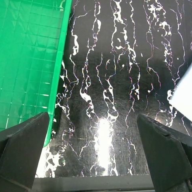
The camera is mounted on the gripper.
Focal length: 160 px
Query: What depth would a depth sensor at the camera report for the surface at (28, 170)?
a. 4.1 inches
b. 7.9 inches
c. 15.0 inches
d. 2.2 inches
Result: a
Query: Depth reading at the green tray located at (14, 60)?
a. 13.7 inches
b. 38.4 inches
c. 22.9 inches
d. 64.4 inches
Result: a
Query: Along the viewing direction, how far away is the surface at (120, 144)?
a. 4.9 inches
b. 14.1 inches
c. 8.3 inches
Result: b
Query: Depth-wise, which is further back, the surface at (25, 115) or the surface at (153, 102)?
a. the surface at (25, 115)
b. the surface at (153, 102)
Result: b
